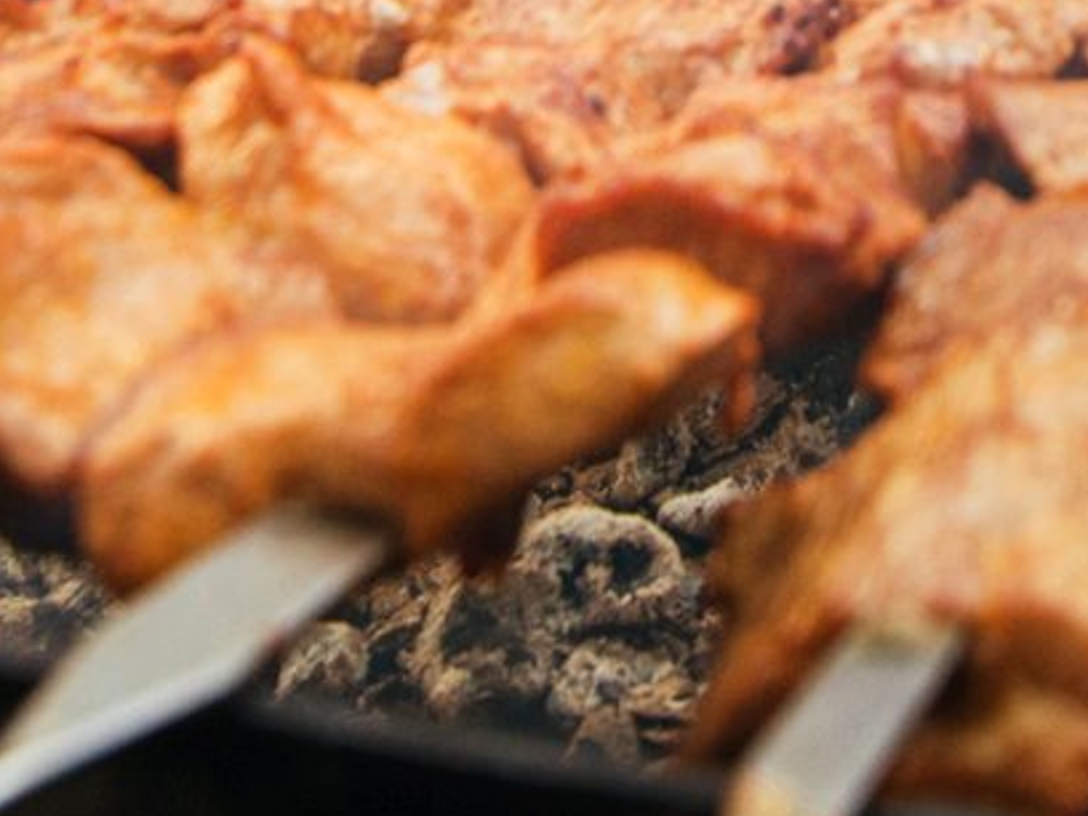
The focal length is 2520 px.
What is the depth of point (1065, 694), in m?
0.299
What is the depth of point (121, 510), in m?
0.327
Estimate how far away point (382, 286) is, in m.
0.386
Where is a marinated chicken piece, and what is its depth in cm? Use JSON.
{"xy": [404, 414], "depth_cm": 32.4}
